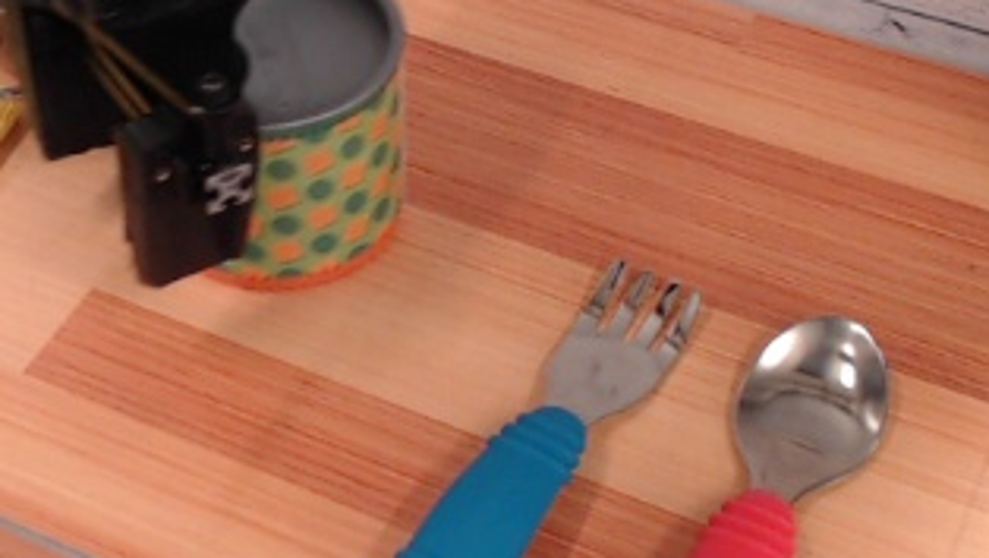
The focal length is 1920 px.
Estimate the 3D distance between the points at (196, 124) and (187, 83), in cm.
1.5
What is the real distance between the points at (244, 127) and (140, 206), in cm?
3.0
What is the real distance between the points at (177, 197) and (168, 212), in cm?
0.4
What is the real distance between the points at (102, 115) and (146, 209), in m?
0.072
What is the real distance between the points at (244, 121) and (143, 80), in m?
0.027
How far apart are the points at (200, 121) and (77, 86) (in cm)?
8.3
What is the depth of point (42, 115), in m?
0.474
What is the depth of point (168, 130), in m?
0.404
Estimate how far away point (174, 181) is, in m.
0.412
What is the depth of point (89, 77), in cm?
47.3
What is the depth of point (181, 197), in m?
0.416
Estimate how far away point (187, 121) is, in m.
0.404
